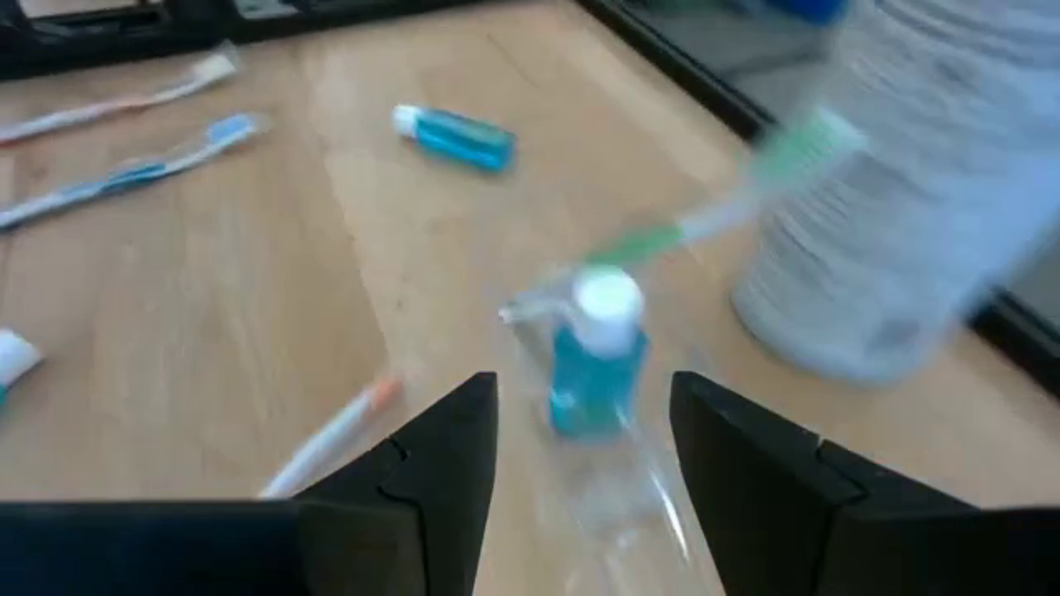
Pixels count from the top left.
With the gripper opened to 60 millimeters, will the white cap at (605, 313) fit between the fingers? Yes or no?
yes
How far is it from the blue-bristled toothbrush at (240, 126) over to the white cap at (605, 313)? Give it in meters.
approx 0.353 meters
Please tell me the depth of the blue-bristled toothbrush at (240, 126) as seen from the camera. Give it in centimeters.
Somewhere near 39.6 centimeters.
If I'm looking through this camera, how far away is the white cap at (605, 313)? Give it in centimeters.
Estimated at 17.5 centimeters.
